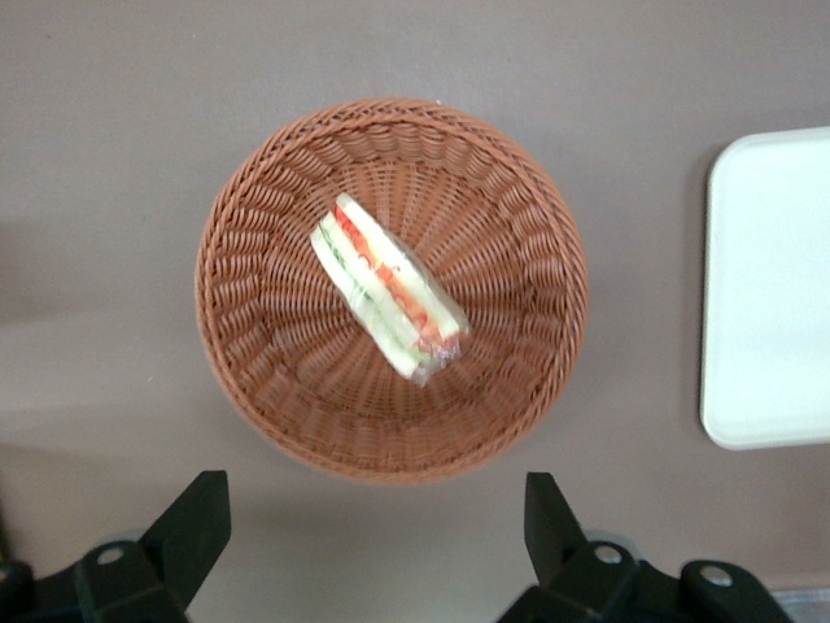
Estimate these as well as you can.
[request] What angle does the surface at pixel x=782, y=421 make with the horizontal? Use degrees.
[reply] About 5 degrees.
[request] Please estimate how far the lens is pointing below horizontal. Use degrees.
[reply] About 78 degrees.
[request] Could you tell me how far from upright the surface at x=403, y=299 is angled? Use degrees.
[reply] About 47 degrees.
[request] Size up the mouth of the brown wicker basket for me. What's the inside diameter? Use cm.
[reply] About 27.3 cm.
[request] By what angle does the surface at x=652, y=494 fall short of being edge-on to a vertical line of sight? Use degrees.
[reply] About 90 degrees.
